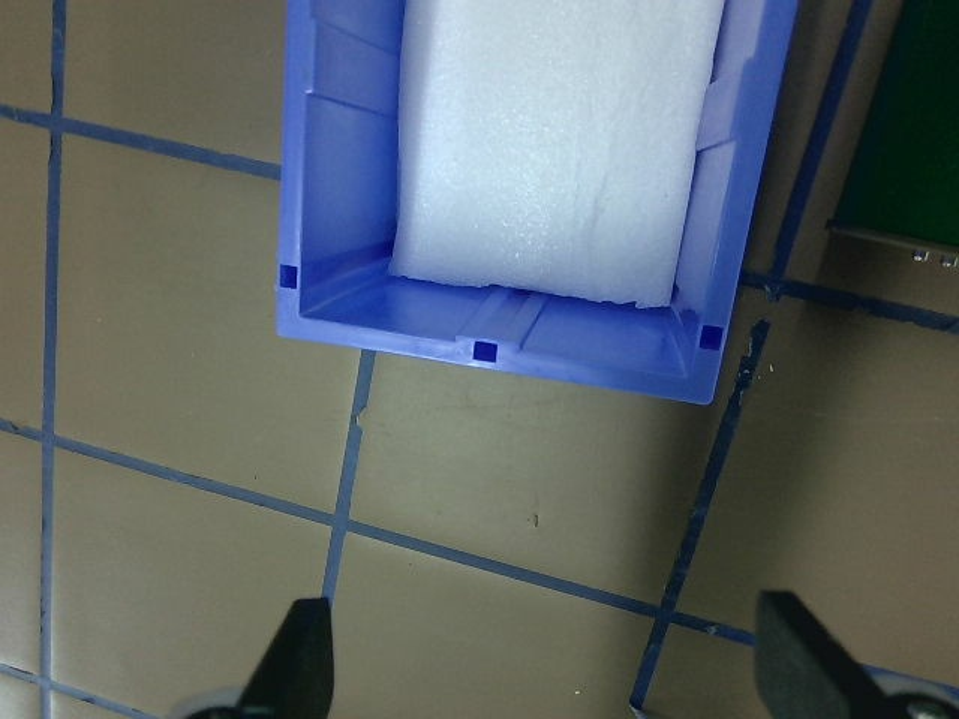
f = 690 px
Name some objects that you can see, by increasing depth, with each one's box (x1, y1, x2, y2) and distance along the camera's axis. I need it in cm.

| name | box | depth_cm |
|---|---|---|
| blue plastic bin | [277, 0, 796, 403] | 34.9 |
| white foam sheet | [391, 0, 724, 307] | 38.7 |

